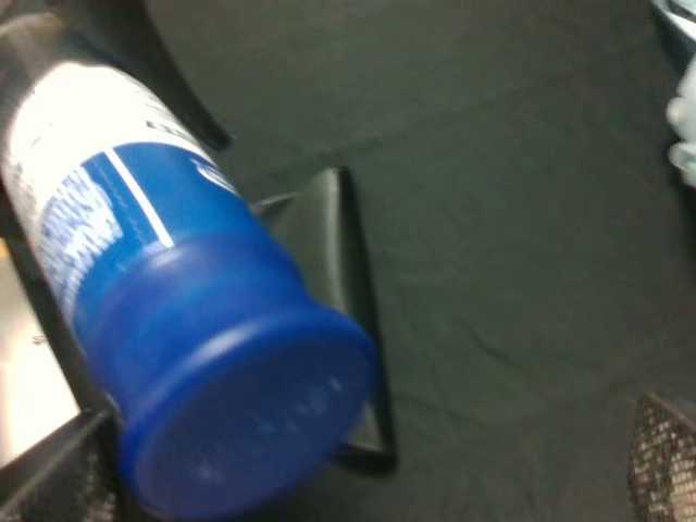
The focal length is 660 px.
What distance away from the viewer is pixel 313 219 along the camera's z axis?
39.5cm

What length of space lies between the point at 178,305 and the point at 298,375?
26mm

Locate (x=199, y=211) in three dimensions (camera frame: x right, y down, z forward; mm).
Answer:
(-33, -11, 145)

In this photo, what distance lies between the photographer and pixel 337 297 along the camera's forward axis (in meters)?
0.388

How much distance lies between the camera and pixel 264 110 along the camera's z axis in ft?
1.454

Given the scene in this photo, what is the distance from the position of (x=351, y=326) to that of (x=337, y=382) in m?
0.012

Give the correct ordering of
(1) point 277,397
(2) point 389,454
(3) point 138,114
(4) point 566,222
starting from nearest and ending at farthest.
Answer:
(1) point 277,397, (3) point 138,114, (2) point 389,454, (4) point 566,222

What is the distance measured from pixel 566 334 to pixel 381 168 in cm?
15.6

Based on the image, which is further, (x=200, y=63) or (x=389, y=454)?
(x=200, y=63)

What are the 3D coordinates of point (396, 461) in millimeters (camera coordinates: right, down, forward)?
(28, 122, 407)

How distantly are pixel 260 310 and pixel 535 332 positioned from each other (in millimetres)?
318

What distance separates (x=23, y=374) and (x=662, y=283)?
410 millimetres

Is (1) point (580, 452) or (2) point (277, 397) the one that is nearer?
(2) point (277, 397)

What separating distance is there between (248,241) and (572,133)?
334mm

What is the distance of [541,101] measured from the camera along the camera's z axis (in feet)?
1.401

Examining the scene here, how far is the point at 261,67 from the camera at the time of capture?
1.465 feet

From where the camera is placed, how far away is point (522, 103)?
1.404ft

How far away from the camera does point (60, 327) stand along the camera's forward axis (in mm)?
436

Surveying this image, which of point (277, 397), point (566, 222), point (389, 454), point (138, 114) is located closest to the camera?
point (277, 397)

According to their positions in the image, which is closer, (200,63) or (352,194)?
(352,194)

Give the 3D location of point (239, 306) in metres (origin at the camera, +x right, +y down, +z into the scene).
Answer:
(-0.020, 0.008, 0.123)

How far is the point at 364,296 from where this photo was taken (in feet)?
1.308

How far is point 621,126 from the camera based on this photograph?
1.379ft
